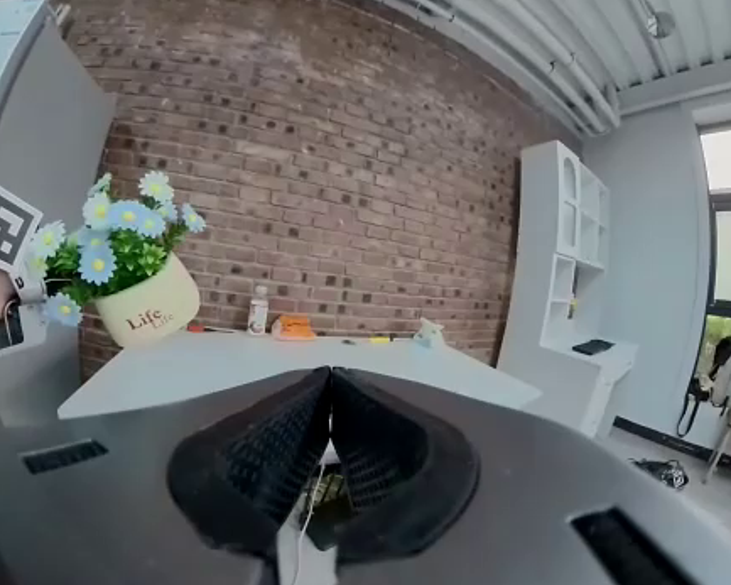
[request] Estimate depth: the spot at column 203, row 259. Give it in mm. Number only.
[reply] 828
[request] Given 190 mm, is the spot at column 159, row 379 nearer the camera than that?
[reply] no
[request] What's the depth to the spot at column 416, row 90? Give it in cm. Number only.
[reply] 105.9
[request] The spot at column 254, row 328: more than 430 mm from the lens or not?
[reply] yes
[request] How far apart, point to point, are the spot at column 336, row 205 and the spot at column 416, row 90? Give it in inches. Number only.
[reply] 30.4
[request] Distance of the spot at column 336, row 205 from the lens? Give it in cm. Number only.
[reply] 100.6
